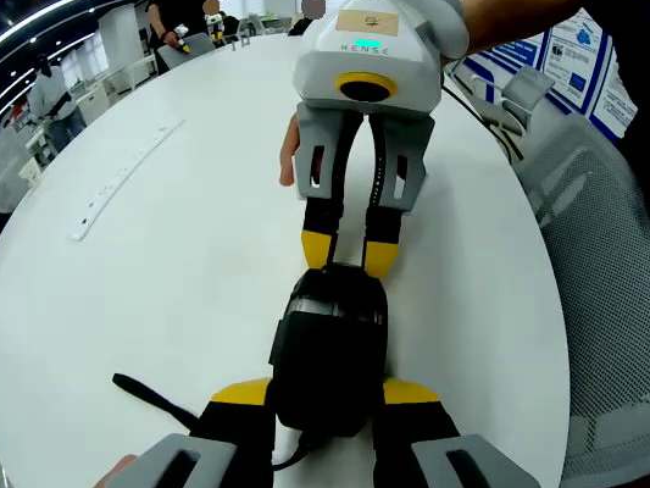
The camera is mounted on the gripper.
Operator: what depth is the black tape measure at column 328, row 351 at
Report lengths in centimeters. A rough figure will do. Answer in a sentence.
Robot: The distance from the camera to the black tape measure at column 328, row 351 is 9 cm.
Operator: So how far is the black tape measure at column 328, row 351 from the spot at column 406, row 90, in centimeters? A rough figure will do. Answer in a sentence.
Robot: Between the black tape measure at column 328, row 351 and the spot at column 406, row 90, the distance is 12 cm.
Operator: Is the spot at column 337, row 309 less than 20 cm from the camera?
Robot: Yes.
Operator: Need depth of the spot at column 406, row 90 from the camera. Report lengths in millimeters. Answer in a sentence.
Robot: Seen from the camera, the spot at column 406, row 90 lies at a depth of 100 mm.
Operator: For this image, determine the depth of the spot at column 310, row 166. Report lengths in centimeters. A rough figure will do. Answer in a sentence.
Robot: Looking through the camera, the spot at column 310, row 166 is about 16 cm away.
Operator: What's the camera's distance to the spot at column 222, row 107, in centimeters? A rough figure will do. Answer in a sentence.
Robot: The estimated depth of the spot at column 222, row 107 from the camera is 44 cm.
